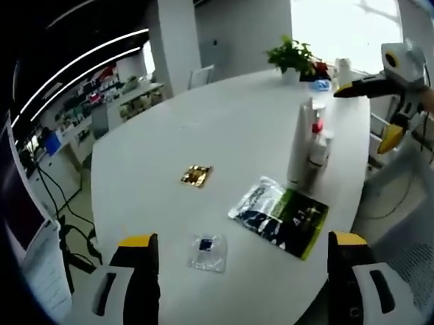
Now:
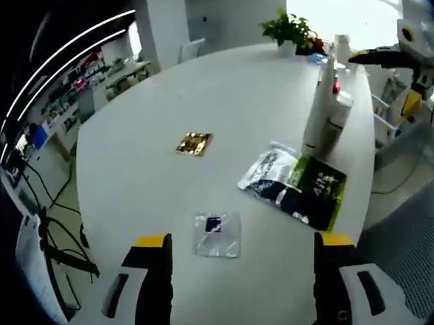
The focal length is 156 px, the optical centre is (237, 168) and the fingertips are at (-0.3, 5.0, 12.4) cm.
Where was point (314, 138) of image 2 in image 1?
[296, 174]
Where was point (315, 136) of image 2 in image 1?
[297, 173]
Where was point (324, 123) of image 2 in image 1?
[304, 161]
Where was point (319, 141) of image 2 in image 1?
[301, 177]
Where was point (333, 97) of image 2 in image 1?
[312, 137]
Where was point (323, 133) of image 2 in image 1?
[304, 170]
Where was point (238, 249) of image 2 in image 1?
[223, 265]
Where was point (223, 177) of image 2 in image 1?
[217, 207]
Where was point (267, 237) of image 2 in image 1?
[248, 258]
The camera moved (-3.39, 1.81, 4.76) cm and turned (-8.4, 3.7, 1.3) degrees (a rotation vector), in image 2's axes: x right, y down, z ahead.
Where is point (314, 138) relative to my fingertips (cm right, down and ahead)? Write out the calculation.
Same point in image 1: (296, 174)
Lens distortion: too large to triangulate
Depth by eye ≈ 22.4 cm
Right of the camera ≈ 12.2 cm
Down from the camera ≈ -4.8 cm
From the fingertips = (right, down, depth) - fingertips = (12.2, -4.8, 22.4) - (-0.3, 5.0, 12.4) = (12.5, -9.8, 10.0) cm
Between the fingers? no
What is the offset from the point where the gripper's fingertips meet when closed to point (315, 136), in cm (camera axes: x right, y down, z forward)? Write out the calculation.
Same point in image 1: (297, 173)
Lens distortion: too large to triangulate
Depth by eye ≈ 22.1 cm
Right of the camera ≈ 12.4 cm
Down from the camera ≈ -5.0 cm
From the fingertips = (right, down, depth) - fingertips = (12.4, -5.0, 22.1) - (-0.3, 5.0, 12.4) = (12.7, -10.0, 9.7) cm
Between the fingers? no
